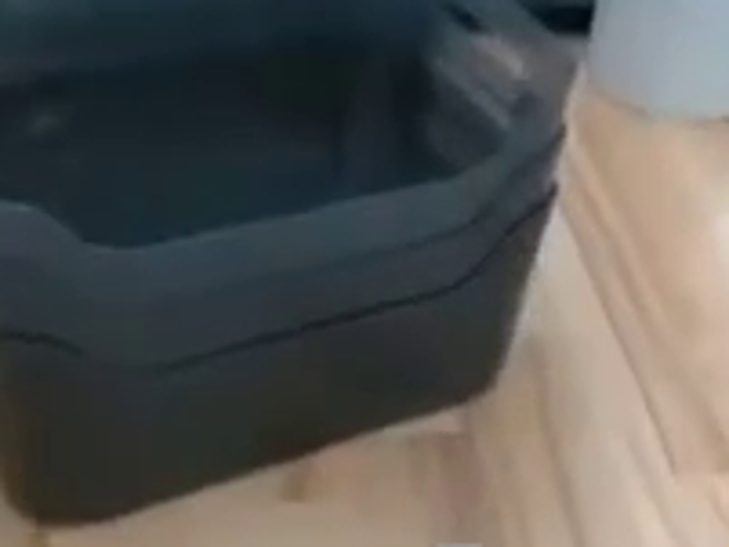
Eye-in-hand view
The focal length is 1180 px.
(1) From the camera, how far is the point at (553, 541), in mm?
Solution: 373 mm
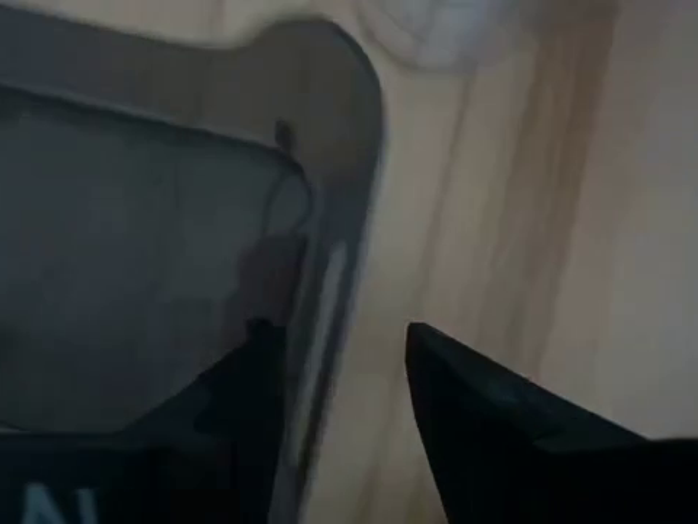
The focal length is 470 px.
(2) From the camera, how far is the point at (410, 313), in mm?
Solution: 169 mm
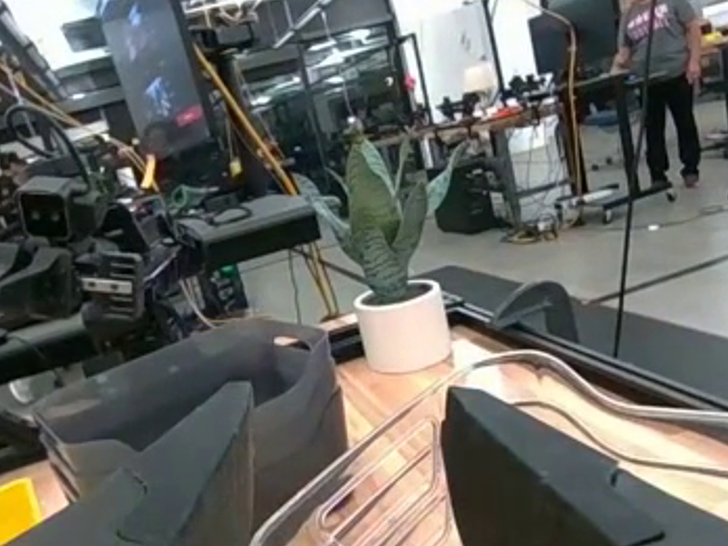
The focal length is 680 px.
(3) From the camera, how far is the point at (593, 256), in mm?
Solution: 3753 mm
